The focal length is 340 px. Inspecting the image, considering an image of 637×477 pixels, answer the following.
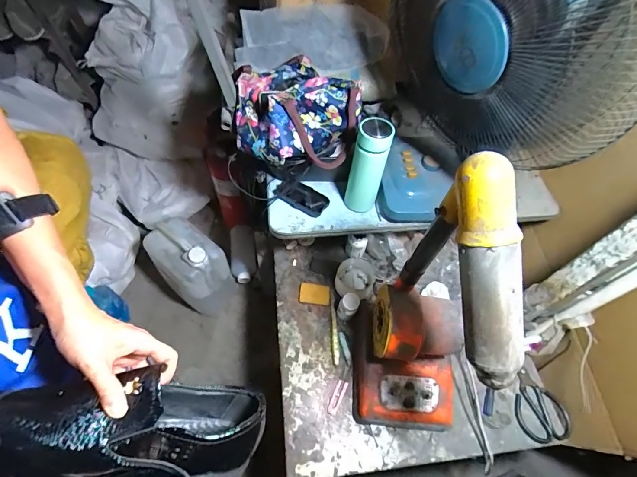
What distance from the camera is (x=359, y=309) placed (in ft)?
2.562

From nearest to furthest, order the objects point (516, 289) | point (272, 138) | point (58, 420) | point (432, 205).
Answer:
point (58, 420) → point (516, 289) → point (272, 138) → point (432, 205)

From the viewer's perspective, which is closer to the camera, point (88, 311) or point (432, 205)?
point (88, 311)

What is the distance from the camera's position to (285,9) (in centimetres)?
70.3

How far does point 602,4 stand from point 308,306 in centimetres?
74.6

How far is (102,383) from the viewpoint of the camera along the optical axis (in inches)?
12.15

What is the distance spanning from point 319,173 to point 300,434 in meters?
0.547

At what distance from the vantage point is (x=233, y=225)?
126.8 cm

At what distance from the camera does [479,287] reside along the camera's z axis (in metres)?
0.365

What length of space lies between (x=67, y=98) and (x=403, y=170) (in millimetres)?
1207

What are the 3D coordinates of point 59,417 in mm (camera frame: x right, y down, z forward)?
(-230, 159, 301)

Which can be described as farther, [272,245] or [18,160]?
[272,245]

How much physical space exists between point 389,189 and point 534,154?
0.942 feet

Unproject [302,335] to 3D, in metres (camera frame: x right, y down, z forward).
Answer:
(-0.036, 0.222, 0.771)

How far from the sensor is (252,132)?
0.635m

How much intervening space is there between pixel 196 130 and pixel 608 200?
118.9cm

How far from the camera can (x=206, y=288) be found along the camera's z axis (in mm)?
1016

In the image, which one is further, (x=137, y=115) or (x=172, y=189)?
(x=172, y=189)

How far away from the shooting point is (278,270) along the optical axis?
34.13 inches

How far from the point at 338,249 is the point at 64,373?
0.646m

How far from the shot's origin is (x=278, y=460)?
98.9cm

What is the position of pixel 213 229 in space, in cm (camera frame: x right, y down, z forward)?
(-42.4, -3.8, 137.9)

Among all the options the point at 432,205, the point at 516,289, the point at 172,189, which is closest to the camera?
the point at 516,289
